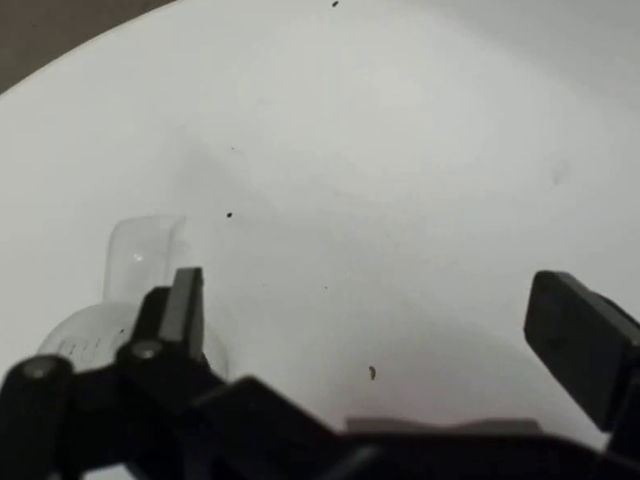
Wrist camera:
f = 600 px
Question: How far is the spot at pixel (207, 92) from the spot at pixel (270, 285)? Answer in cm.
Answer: around 11.5 cm

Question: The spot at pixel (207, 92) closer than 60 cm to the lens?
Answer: yes

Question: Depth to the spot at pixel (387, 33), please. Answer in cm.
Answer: around 33.2 cm

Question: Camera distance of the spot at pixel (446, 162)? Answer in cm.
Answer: around 33.0 cm

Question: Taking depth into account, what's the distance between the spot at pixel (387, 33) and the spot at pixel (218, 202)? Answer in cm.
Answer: around 13.2 cm

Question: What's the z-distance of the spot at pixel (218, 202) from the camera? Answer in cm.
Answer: around 32.9 cm

